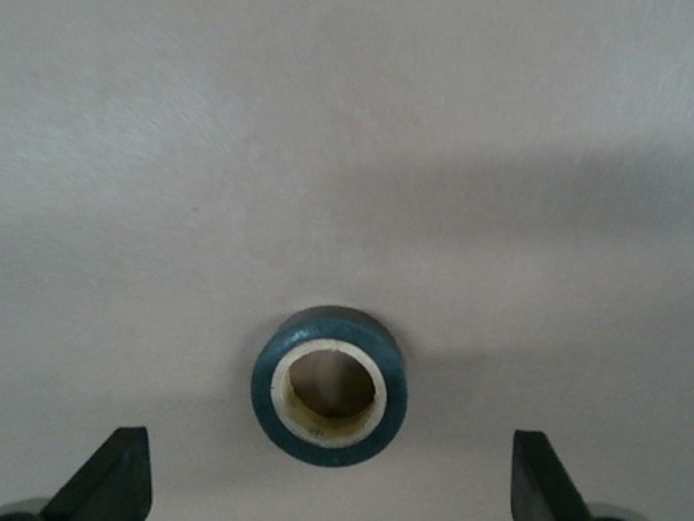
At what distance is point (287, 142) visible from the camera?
21.2cm

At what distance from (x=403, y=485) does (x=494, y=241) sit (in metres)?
0.096

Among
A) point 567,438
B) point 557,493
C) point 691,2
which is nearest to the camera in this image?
point 557,493

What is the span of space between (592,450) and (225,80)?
18.6 cm

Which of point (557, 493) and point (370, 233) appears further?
point (370, 233)

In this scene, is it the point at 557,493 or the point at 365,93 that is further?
the point at 365,93

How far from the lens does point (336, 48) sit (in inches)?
8.12

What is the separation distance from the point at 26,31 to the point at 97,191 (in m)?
0.059

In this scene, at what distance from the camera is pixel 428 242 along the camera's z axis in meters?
0.216

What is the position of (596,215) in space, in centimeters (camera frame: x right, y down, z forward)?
(8.7, -1.6, 21.2)

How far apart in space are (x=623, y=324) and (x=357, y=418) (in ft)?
0.329

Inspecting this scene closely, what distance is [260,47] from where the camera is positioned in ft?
0.680

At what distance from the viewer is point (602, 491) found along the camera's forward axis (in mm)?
227

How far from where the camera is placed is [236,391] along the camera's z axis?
22.7 cm

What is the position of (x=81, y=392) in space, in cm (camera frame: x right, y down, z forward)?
(-9.6, 4.8, 22.8)

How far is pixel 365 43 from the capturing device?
20.6 centimetres

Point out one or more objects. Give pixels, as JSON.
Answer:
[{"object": "tape ring", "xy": [328, 386]}]

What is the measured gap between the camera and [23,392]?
22.9 centimetres
